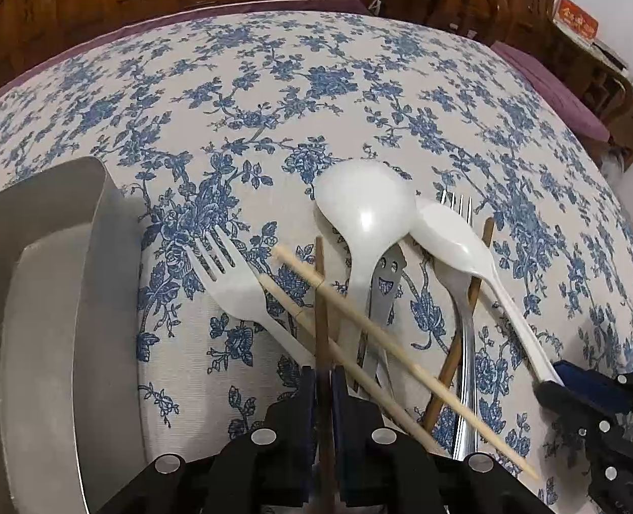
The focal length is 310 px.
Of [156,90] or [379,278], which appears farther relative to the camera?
[156,90]

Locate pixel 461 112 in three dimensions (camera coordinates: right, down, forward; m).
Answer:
(0.144, -0.152, 0.267)

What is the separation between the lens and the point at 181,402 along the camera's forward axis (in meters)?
0.123

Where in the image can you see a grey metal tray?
(21,333)

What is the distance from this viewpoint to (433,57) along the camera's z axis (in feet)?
1.120

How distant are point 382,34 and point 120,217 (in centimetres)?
42.8

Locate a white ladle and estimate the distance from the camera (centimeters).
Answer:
(365, 202), 14.5 centimeters

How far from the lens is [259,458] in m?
0.066

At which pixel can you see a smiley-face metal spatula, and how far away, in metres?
[384,283], 0.162 metres

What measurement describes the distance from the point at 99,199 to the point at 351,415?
13.0 centimetres

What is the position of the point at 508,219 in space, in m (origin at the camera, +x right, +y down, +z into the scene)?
(0.142, -0.032, 0.199)

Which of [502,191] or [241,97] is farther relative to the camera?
[241,97]

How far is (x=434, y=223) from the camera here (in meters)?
0.160

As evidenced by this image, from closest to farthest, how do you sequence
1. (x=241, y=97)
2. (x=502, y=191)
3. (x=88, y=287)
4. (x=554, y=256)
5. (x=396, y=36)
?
1. (x=88, y=287)
2. (x=554, y=256)
3. (x=502, y=191)
4. (x=241, y=97)
5. (x=396, y=36)

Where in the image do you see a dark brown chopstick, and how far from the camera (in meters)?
[322, 309], 0.147 meters

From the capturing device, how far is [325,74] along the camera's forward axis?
27.2cm

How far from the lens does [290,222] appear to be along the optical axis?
6.93 inches

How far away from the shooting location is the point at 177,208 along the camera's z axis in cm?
17.5

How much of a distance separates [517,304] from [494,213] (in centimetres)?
7.1

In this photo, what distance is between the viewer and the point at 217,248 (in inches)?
6.46

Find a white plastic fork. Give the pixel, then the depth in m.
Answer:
(233, 278), 0.156 m

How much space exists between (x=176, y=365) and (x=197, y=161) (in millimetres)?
135
